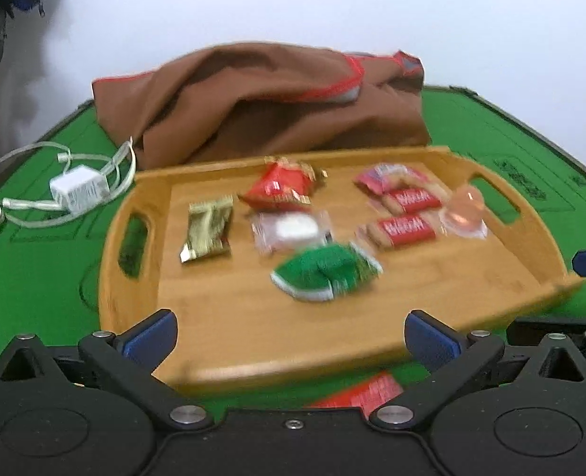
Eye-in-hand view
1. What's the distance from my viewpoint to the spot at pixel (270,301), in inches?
9.2 inches
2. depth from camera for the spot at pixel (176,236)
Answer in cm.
29.0 centimetres
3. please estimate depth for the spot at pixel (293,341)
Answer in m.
0.210 metres
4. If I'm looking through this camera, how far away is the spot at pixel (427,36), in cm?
72.4 centimetres
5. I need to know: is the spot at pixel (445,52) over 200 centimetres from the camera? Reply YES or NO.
NO
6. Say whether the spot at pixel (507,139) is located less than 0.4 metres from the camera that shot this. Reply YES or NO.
NO
